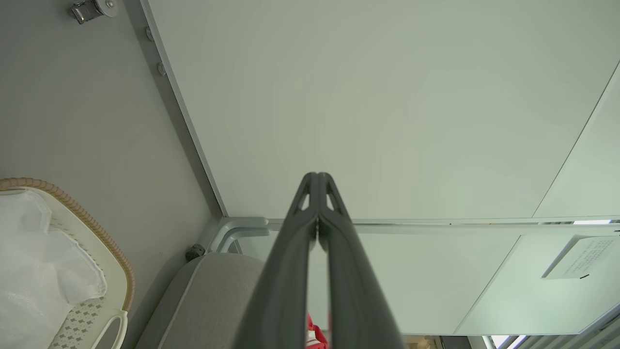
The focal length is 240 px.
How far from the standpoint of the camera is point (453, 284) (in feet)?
3.601

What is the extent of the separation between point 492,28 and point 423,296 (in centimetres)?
119.2

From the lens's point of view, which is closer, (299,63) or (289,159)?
(299,63)

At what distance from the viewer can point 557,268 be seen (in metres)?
0.968

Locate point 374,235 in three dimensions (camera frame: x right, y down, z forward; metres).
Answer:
(0.258, 0.280, 0.941)

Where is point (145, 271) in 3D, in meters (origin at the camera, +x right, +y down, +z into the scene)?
(-0.442, 0.285, 0.617)

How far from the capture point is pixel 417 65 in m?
0.565

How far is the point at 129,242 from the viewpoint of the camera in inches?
22.49

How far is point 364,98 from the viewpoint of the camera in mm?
626

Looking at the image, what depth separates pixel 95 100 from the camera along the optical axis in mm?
489

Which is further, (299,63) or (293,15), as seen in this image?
(299,63)

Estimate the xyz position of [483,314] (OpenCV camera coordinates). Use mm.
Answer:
(958, 825, 1252)

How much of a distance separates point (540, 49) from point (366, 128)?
0.425 meters

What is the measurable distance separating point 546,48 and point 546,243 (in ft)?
2.634

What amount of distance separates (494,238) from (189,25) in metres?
1.231

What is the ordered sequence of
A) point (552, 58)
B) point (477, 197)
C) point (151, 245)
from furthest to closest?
point (477, 197), point (151, 245), point (552, 58)

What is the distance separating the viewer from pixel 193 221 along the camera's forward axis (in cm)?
84.3

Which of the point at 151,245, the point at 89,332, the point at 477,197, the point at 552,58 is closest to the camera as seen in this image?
the point at 89,332

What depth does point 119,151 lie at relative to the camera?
1.803 feet

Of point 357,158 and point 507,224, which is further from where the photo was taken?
point 507,224

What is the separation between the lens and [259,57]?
1.919 ft

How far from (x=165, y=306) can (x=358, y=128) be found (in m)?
0.704

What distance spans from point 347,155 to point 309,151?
11.9cm
